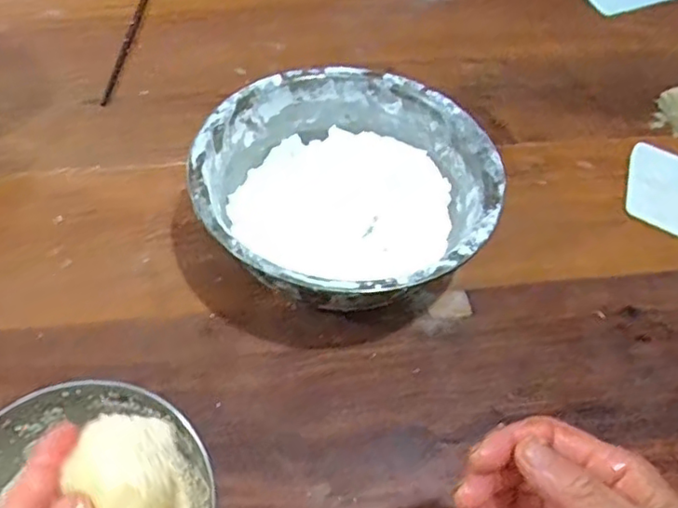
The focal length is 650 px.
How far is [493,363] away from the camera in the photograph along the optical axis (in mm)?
468

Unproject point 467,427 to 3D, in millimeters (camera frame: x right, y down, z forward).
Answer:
(86, 116, 435)

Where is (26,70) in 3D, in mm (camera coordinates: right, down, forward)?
(-312, -184, 629)

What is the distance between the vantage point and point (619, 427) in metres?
0.449

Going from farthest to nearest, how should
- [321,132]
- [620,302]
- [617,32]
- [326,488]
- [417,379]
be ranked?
[617,32]
[321,132]
[620,302]
[417,379]
[326,488]

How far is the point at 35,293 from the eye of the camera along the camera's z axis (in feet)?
1.573

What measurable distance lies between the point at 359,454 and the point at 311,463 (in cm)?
3.2

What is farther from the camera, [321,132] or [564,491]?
[321,132]

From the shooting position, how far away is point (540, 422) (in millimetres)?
289

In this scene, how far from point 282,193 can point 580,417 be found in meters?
0.290

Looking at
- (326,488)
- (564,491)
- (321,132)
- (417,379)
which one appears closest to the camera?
(564,491)

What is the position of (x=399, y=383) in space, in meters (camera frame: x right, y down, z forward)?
(0.042, 0.090, 0.453)

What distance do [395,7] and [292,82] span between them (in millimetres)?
199

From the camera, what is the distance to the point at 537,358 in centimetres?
46.8

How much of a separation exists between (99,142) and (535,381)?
0.419 metres

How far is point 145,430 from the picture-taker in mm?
244

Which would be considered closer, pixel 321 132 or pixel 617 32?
pixel 321 132

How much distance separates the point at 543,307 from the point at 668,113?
0.296 m

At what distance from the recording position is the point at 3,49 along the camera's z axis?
63.3cm

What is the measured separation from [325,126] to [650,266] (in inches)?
12.05

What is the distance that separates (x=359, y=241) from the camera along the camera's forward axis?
542mm

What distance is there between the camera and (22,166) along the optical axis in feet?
1.803

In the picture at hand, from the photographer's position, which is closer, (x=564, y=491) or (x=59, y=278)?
(x=564, y=491)
